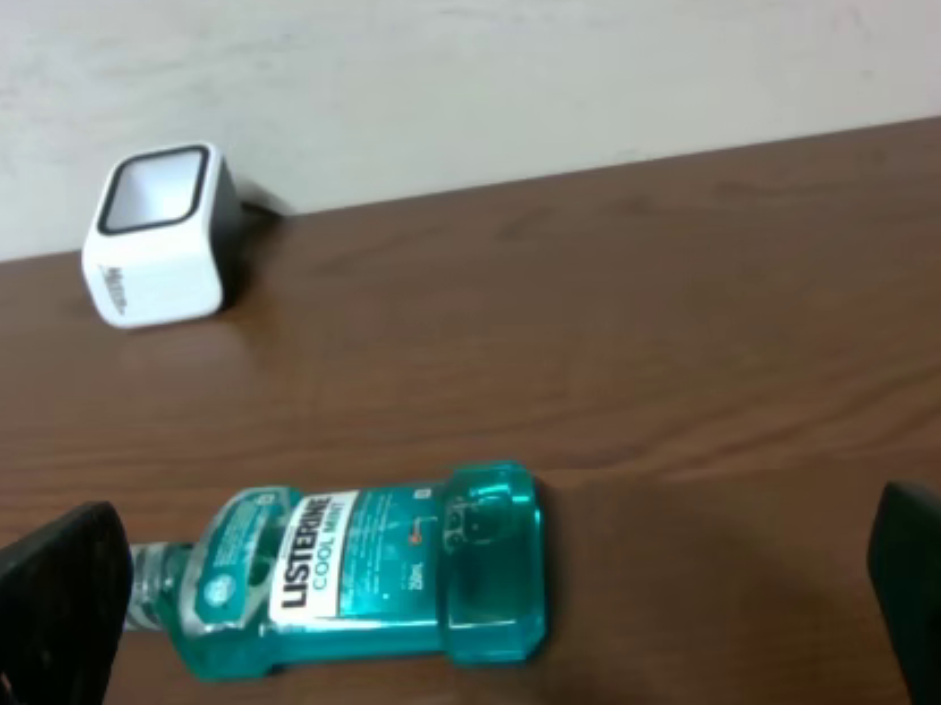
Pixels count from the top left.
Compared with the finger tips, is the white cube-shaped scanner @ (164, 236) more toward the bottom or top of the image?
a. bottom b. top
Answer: b
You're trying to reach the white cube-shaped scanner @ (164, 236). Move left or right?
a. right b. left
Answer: b
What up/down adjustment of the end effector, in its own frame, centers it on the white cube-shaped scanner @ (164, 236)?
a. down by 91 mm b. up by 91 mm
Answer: a
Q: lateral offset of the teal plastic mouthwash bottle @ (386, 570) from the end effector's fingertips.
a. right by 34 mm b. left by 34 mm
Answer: b
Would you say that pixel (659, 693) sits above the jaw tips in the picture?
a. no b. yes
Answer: a
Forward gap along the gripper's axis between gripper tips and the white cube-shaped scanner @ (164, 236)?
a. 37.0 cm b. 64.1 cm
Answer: a
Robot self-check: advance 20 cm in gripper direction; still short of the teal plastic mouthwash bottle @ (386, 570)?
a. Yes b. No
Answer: b
